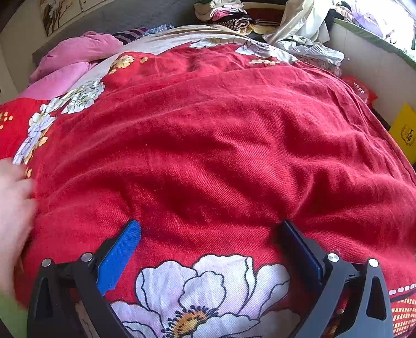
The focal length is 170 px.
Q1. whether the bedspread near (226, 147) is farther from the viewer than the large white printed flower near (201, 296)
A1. yes

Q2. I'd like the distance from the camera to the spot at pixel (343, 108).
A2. about 13.4 centimetres

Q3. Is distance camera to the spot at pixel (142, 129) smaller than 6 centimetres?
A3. no

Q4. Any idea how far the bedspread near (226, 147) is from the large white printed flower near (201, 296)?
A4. about 8.8 centimetres

